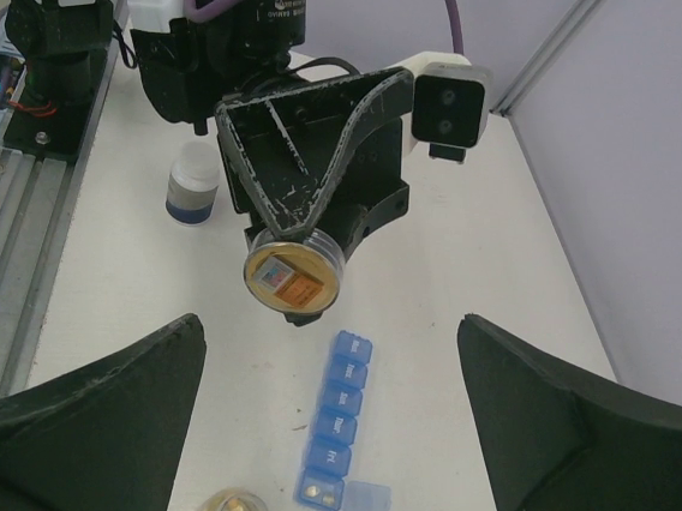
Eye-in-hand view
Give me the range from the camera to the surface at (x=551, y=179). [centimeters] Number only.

86.2

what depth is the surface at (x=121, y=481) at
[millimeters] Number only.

90

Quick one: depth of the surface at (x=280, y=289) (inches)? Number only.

7.4

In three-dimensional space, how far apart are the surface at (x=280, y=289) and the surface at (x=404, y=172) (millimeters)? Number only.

561

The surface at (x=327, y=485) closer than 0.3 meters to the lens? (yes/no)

no

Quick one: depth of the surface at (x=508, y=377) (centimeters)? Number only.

10.8

